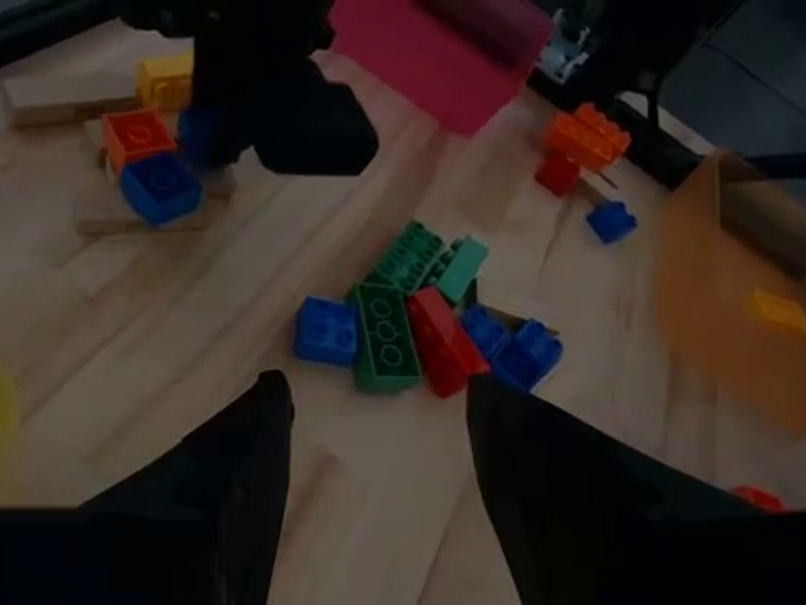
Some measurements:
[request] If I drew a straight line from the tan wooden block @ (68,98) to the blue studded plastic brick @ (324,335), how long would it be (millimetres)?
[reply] around 219 millimetres
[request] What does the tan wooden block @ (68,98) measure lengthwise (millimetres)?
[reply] around 78 millimetres
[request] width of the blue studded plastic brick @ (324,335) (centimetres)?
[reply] around 3.5 centimetres
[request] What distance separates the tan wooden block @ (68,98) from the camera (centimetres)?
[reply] around 33.7 centimetres
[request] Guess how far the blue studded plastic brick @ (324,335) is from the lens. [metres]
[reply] around 0.310 metres
